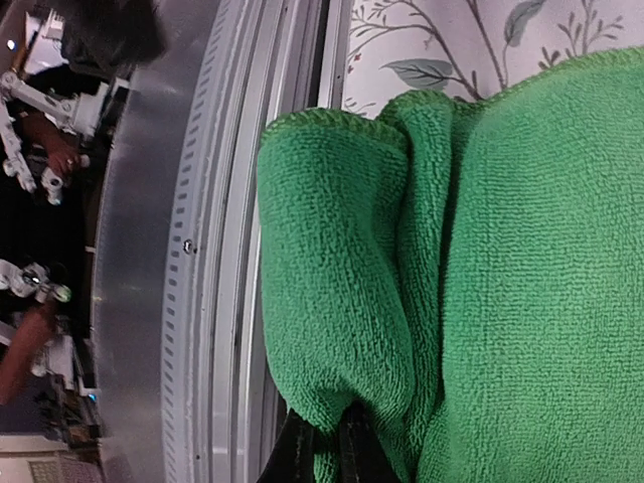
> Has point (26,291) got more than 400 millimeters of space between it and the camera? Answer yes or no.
yes
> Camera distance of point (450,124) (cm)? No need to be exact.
9 centimeters
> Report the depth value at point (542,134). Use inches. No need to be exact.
3 inches
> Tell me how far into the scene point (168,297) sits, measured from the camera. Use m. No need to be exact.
0.25 meters
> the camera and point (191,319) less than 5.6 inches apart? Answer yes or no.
no
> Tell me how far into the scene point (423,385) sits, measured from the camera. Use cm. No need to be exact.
8 centimeters
